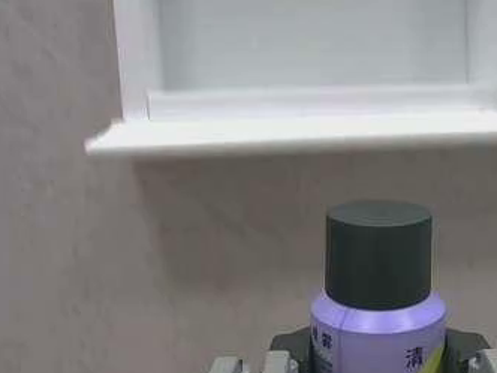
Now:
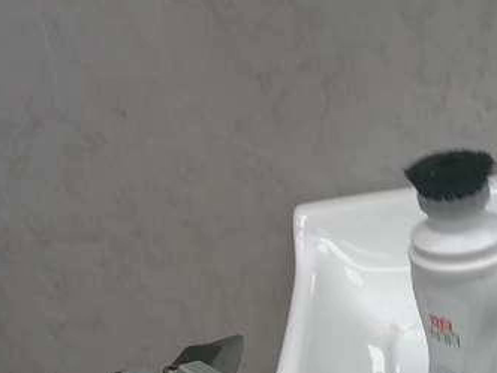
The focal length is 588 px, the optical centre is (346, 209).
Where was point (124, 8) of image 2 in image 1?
out of view
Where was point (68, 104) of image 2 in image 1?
out of view
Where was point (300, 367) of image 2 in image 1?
out of view
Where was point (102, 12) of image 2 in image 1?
out of view
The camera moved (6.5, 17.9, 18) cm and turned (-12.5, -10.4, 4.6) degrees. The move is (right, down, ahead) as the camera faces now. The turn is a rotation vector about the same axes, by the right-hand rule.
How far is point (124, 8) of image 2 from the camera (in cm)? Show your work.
In image 1: out of view, so can't triangulate
Depth by eye ≈ 38.3 cm
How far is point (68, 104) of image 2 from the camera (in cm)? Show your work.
In image 1: out of view, so can't triangulate
Depth by eye ≈ 40.5 cm
